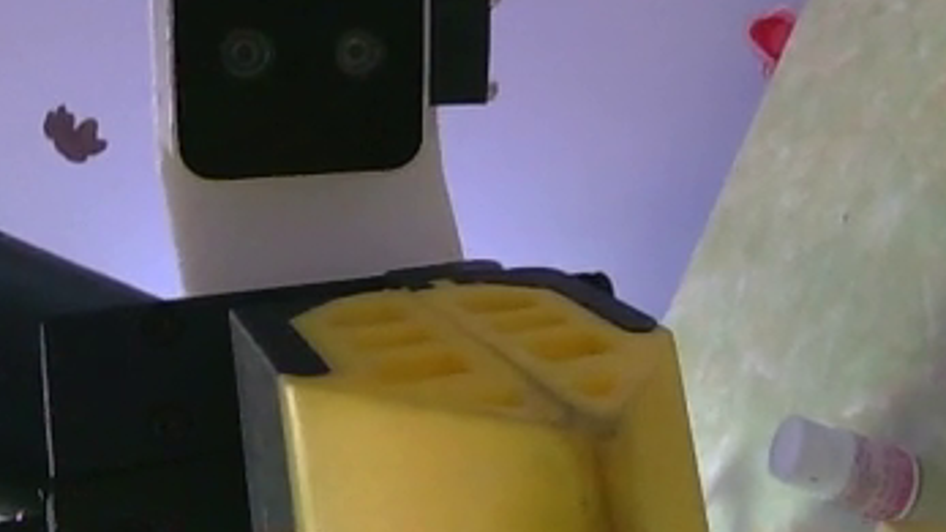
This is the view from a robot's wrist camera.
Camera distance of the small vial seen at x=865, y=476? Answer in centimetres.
39.8 centimetres, roughly.
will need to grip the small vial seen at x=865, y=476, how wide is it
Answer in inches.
I'd estimate 1.0 inches.
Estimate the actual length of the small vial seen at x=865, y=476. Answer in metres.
0.056 metres end to end.
